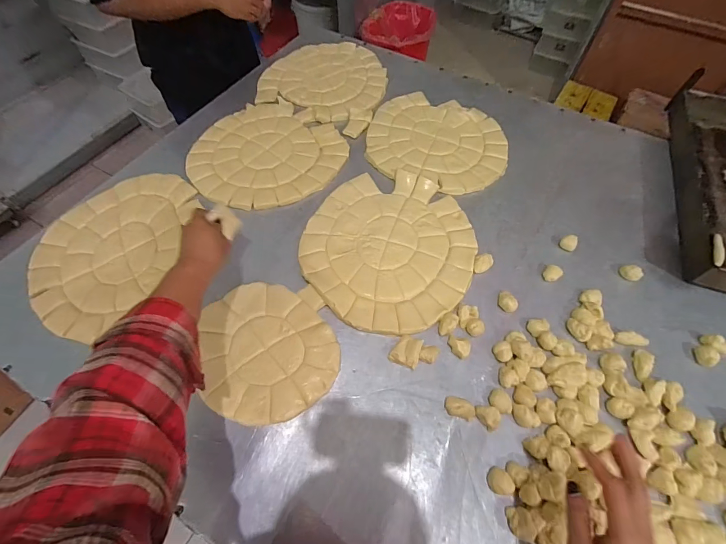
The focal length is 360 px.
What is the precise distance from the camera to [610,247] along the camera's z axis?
669 mm

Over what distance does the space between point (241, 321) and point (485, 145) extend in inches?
24.87

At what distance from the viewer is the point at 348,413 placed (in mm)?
513

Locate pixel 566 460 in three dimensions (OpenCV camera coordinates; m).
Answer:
(0.263, 0.244, 0.464)

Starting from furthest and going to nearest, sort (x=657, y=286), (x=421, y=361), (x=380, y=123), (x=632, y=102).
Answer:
(x=632, y=102) → (x=380, y=123) → (x=657, y=286) → (x=421, y=361)

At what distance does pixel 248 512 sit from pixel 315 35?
242.0cm

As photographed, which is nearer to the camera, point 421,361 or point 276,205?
point 421,361

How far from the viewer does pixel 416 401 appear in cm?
52.5

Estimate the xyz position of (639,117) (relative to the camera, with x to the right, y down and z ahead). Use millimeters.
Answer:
(1259, -703, 1637)

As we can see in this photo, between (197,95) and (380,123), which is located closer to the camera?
(380,123)

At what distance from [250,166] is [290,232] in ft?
0.651

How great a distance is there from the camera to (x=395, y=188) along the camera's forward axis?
0.726m

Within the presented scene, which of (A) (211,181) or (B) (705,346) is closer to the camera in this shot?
(B) (705,346)

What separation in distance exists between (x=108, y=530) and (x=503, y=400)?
0.466 metres

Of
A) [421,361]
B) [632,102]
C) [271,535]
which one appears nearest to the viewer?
[271,535]

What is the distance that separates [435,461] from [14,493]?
16.87 inches

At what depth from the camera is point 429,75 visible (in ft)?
3.154

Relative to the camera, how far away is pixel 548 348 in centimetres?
56.1

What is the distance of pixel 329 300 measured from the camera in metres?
0.588

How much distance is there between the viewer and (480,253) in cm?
64.4

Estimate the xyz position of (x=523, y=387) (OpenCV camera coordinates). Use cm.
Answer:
(23.7, 17.0, 53.0)

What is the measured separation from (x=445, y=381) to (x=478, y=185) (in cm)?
41.5

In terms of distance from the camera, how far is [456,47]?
7.535 ft
